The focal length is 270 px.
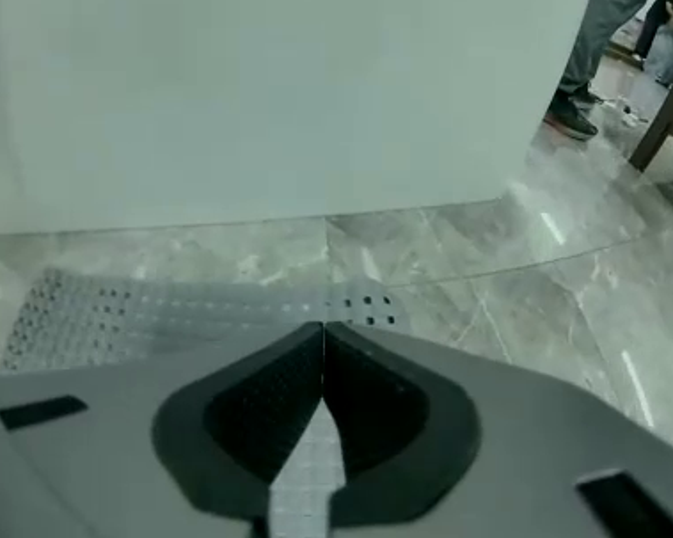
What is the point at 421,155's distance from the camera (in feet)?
1.230

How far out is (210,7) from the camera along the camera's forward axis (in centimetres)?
16.7

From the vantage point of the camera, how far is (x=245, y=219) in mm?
439

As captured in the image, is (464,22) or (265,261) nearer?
(464,22)

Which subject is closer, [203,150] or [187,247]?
[203,150]

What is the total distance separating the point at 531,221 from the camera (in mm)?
471

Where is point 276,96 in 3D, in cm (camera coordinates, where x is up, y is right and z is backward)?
(20.4, -7.3, -26.9)

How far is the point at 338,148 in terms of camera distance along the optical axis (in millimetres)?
348

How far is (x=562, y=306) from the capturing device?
39.3 centimetres

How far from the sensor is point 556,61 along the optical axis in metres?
0.245

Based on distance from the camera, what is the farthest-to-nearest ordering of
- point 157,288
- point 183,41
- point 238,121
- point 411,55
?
point 157,288
point 238,121
point 411,55
point 183,41

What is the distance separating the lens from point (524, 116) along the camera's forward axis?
1.069 feet

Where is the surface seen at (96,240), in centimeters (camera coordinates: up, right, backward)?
(2.6, -45.6, -40.3)

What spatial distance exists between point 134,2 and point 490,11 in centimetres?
40.8

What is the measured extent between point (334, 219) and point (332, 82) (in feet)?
0.771

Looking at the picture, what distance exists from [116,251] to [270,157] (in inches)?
13.26

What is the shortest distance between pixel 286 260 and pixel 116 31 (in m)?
0.386

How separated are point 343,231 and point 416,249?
0.124 m

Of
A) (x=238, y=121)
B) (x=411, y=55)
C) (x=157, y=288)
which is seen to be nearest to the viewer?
(x=411, y=55)

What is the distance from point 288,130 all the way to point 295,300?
9.38 inches

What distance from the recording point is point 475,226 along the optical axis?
45.9cm

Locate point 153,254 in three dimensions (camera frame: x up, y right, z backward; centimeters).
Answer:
(1.0, -31.0, -40.3)
